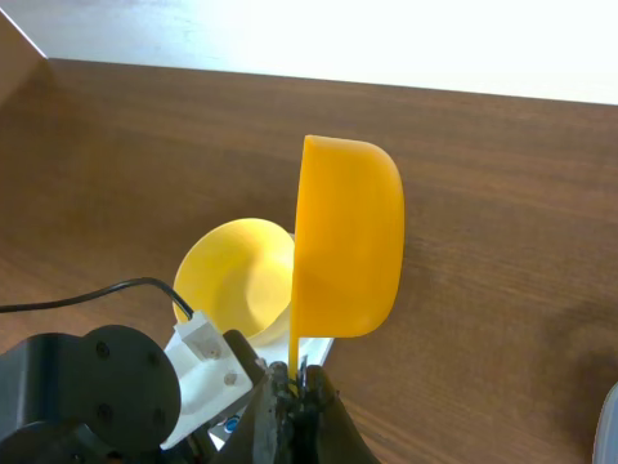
Q1. Tell me the distance from the viewpoint to the surface at (242, 74).
A1. The surface at (242, 74) is at a depth of 0.671 meters.

Q2. Tell me the distance from the viewpoint to the surface at (546, 181).
A2. The surface at (546, 181) is at a depth of 0.421 meters.

Q3. Tell me the distance from the viewpoint to the bowl at (234, 276).
A3. The bowl at (234, 276) is at a depth of 0.413 meters.

Q4. Tell me the distance from the viewpoint to the small yellow plastic scoop at (346, 239).
A4. The small yellow plastic scoop at (346, 239) is at a depth of 0.100 meters.

Q5. Tell me the distance from the viewpoint to the surface at (452, 219).
A5. The surface at (452, 219) is at a depth of 0.427 meters.

Q6. Tell me the distance from the viewpoint to the surface at (610, 308).
A6. The surface at (610, 308) is at a depth of 0.344 meters.

Q7. Find the depth of the surface at (399, 94).
A7. The surface at (399, 94) is at a depth of 0.545 meters.

